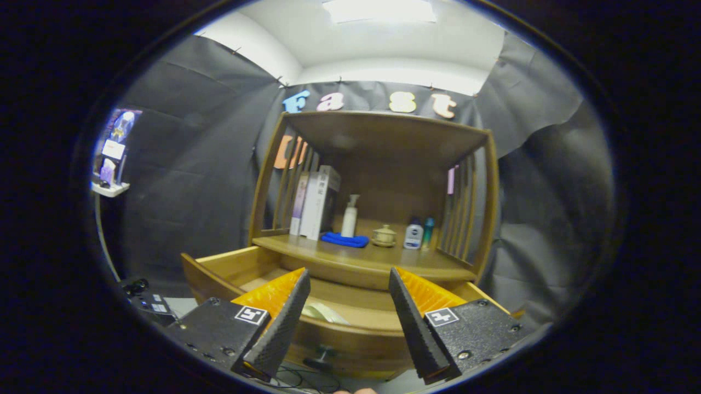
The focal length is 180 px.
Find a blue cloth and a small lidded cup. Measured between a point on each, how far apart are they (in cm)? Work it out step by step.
Blue cloth: pixel (344, 239), depth ~ 52.7 cm
Small lidded cup: pixel (384, 235), depth ~ 57.9 cm
Difference across the image ~ 12.9 cm
Depth difference = 57.9 - 52.7 = 5.2 cm
Total distance = sqrt(difference across the image**2 + depth difference**2) = sqrt(12.9**2 + 5.2**2) = 13.9 cm
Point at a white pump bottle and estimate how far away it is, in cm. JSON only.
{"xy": [349, 217], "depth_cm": 64.1}
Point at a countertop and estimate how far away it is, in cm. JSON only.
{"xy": [361, 260], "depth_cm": 38.3}
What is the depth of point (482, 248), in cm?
29.4
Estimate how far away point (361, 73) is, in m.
1.25
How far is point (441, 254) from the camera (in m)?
0.52
